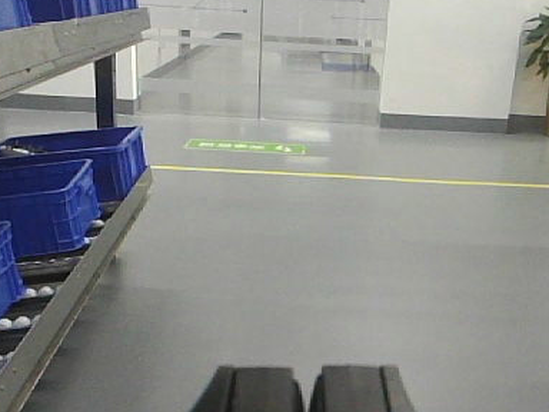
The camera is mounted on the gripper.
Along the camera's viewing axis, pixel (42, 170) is 1.95 meters out.
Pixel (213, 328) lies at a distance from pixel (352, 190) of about 1.64 meters.
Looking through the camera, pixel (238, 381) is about 0.11 meters away.
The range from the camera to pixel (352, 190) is 3.59 meters.
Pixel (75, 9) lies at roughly 1.60 meters from the camera.
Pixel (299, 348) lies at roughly 2.03 meters from the camera.
